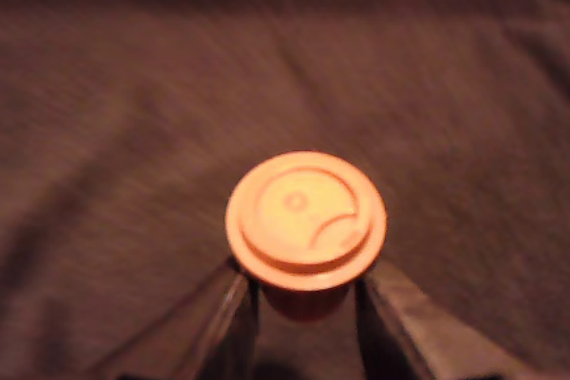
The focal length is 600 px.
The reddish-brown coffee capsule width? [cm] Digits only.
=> 3.0
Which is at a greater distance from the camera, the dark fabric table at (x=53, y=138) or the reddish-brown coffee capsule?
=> dark fabric table
